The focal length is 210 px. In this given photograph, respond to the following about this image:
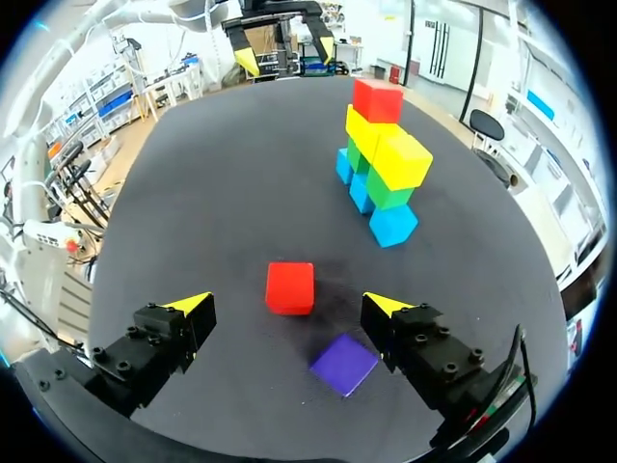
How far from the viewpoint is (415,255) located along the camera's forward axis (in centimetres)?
16.5

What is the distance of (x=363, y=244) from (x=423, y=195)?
0.371 feet

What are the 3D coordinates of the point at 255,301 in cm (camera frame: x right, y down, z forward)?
(-3.1, 6.0, 14.8)

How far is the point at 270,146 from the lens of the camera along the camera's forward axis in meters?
0.27

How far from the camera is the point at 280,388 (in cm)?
10.7

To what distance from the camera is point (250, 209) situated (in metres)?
0.20

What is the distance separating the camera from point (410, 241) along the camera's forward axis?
173 mm

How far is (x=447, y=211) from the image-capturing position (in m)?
0.19

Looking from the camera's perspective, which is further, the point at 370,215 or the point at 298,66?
the point at 298,66

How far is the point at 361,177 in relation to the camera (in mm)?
183

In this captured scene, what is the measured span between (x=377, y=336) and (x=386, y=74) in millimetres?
5200

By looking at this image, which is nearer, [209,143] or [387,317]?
[387,317]

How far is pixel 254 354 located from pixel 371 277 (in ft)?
0.36

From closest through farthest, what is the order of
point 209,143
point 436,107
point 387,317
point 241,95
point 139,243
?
point 387,317
point 139,243
point 209,143
point 241,95
point 436,107

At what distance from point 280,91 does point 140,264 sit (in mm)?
482

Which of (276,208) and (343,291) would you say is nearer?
(343,291)

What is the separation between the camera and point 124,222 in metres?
0.20

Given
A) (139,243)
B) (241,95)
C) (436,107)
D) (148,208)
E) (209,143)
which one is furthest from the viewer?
(436,107)

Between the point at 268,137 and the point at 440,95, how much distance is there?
426.3cm

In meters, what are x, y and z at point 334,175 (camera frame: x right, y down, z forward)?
(0.045, -0.058, 0.231)

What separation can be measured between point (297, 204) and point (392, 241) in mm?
100

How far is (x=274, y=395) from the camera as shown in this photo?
103 mm

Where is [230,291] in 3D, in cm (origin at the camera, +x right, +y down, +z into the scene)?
(-5.2, 5.4, 15.3)
